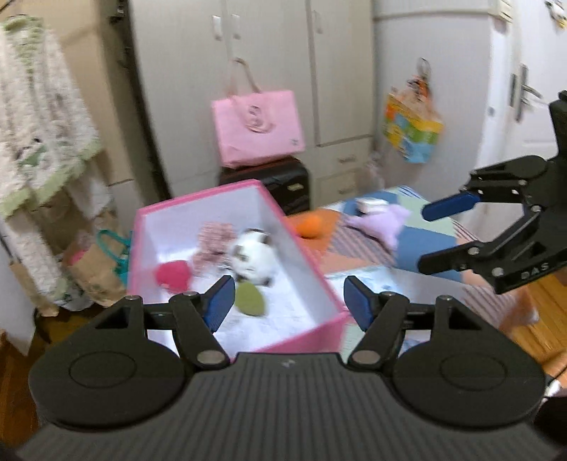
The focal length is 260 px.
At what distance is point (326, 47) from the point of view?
0.977 metres

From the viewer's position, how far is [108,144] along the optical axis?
0.935 m

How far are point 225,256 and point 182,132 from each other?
766 mm

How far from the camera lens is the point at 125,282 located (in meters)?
0.836

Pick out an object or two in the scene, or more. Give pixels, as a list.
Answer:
- pink box (295, 283)

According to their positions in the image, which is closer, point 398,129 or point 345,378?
point 345,378

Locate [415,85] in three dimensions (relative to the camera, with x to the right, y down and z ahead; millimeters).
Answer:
(517, -537, 875)

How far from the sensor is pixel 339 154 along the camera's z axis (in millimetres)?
1316

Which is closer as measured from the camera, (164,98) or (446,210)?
(446,210)

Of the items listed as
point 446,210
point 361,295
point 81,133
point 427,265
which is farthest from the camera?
point 81,133

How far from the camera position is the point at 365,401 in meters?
0.044

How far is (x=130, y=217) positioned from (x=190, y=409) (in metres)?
1.346

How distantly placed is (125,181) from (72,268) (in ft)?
1.558

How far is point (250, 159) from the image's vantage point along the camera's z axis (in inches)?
37.97

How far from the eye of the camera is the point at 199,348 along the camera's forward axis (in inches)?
2.44

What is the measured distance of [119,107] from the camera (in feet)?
3.004

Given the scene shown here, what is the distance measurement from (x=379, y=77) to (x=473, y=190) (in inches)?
47.57

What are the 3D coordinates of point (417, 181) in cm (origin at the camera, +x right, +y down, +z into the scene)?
(60.3, -17.8, 111.0)
